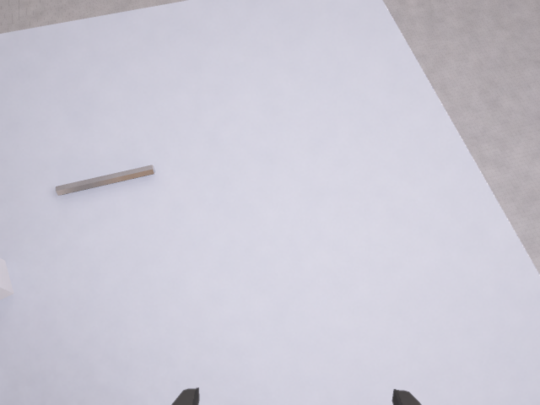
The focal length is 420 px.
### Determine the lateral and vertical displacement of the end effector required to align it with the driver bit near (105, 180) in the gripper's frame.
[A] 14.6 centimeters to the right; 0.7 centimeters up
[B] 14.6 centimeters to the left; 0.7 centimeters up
[B] 14.6 centimeters to the left; 0.7 centimeters up

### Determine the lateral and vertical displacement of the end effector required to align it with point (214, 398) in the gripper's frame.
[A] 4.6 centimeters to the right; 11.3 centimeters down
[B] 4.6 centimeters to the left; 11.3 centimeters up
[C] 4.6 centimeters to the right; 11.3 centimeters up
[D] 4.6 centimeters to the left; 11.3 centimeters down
[D] 4.6 centimeters to the left; 11.3 centimeters down

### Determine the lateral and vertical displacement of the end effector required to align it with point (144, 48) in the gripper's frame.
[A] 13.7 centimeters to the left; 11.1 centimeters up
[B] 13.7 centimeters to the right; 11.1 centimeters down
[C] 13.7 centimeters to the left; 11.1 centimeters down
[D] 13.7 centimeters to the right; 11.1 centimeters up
[A] 13.7 centimeters to the left; 11.1 centimeters up

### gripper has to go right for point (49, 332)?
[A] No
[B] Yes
[A] No

